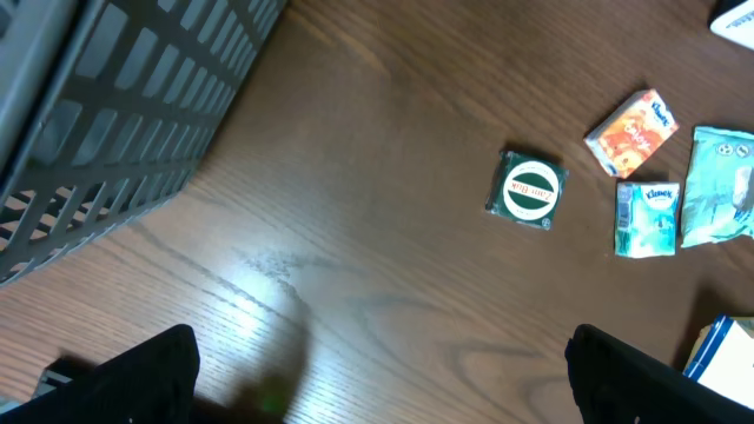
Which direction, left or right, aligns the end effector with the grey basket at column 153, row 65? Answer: left
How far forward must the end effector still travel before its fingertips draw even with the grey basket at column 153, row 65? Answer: 10.9 cm
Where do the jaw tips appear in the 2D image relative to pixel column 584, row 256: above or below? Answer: below
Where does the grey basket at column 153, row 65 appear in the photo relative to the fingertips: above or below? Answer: above
